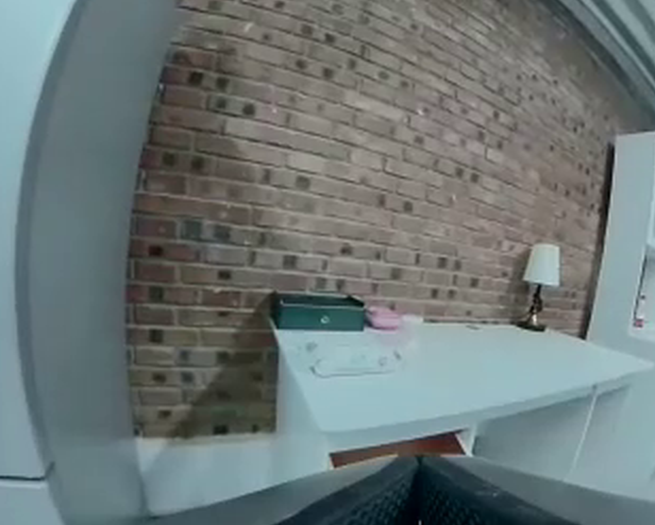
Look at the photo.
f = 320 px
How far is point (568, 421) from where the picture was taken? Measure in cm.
78.7 centimetres.
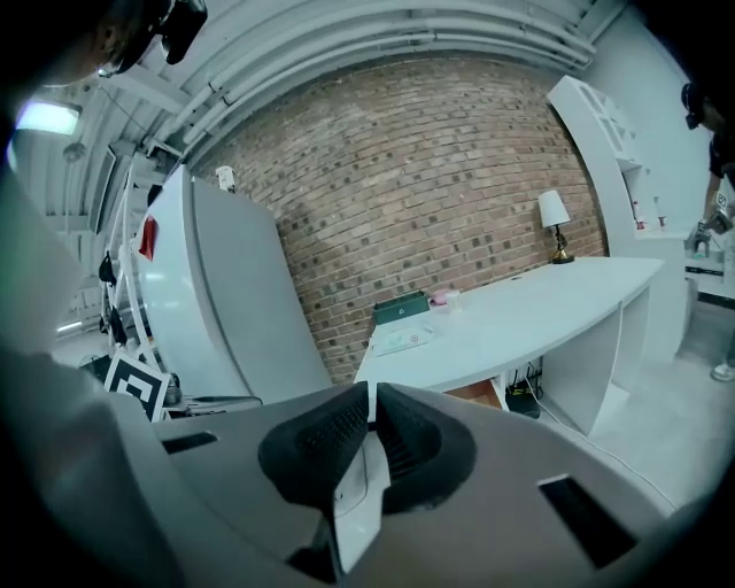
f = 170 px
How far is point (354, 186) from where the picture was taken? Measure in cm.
88.5 centimetres.
